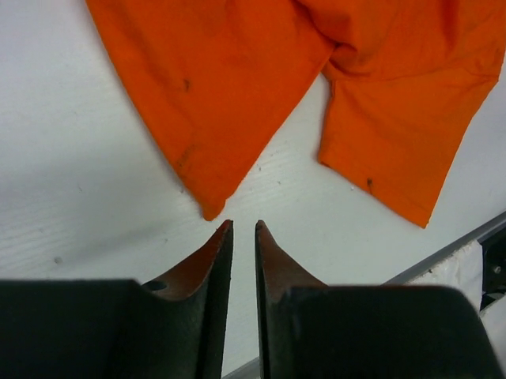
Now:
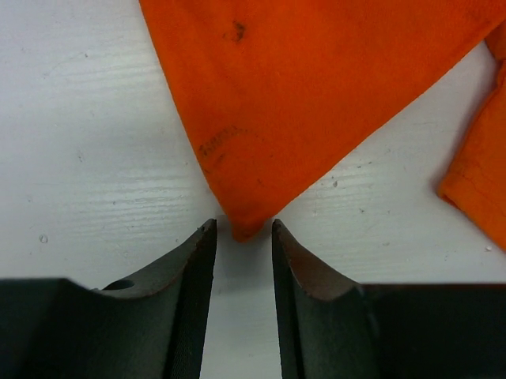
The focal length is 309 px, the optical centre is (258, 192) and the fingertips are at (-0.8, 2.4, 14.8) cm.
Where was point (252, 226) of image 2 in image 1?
[216, 208]
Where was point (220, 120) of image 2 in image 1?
[184, 142]
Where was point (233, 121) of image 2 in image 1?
[193, 142]
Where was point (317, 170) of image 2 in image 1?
[248, 163]
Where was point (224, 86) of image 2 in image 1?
[183, 120]
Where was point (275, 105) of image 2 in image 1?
[216, 127]
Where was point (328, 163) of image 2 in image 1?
[253, 157]
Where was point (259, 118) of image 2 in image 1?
[208, 137]
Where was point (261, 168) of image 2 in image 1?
[215, 168]
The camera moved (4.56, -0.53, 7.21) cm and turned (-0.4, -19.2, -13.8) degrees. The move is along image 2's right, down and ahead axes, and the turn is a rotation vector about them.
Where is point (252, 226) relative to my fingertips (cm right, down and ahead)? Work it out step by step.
In image 1: (216, 208)
Lens distortion: small
With the camera's turn undone = (216, 208) rotated by (0.4, 19.2, 13.8) degrees = (317, 208)
Shift in x = 317 − 252 = 65 px
Pixels from centre = 317 − 258 = 59 px
Depth = (focal length × move right − pixels from centre × move ahead) / shift = (309 × 4.56 − 59 × 7.21) / 65 = (1409.04 − 425.39) / 65 = 983.65 / 65 = 15.1 cm
Right of the camera = (x − centre x) × depth / focal length = (252 − 258) × 15.1 / 309 = -0.3 cm
Down from the camera = (y − centre y) × depth / focal length = (226 − 192) × 15.1 / 309 = 1.7 cm
From the fingertips = (right, down, depth) − fingertips = (-0.3, 1.7, 15.1) − (-0.8, 2.4, 14.8) = (0.5, -0.7, 0.3) cm
Is that point where the fingertips would close? maybe
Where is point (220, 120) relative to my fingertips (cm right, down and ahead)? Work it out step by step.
In image 1: (184, 142)
Lens distortion: small
With the camera's turn undone = (184, 142) rotated by (0.4, 19.2, 13.8) degrees = (302, 137)
Shift in x = 302 − 220 = 82 px
Pixels from centre = 302 − 258 = 44 px
Depth = (focal length × move right − pixels from centre × move ahead) / shift = (309 × 4.56 − 44 × 7.21) / 82 = (1409.04 − 317.24) / 82 = 1091.8 / 82 = 13.3 cm
Right of the camera = (x − centre x) × depth / focal length = (220 − 258) × 13.3 / 309 = -1.6 cm
Down from the camera = (y − centre y) × depth / focal length = (120 − 192) × 13.3 / 309 = -3.1 cm
From the fingertips = (right, down, depth) − fingertips = (-1.6, -3.1, 13.3) − (-0.8, 2.4, 14.8) = (-0.8, -5.5, -1.5) cm
Is that point where the fingertips would close? no
